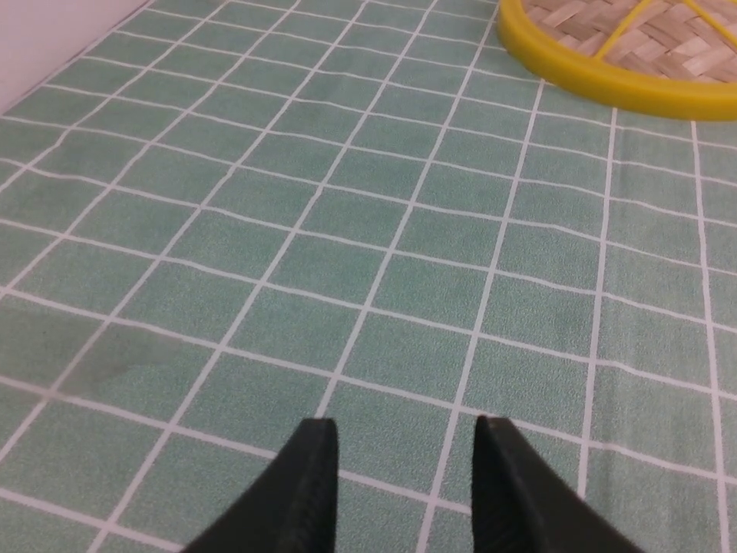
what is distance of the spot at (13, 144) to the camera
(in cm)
38.6 centimeters
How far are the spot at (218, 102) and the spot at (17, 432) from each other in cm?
24.0 centimeters
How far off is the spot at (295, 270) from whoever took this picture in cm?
32.2 centimeters
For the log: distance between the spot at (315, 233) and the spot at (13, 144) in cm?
18.1 centimeters
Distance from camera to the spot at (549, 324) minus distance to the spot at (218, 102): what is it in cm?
-12.5 centimeters
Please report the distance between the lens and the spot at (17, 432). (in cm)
25.5 centimeters
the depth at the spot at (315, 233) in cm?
34.2 centimeters
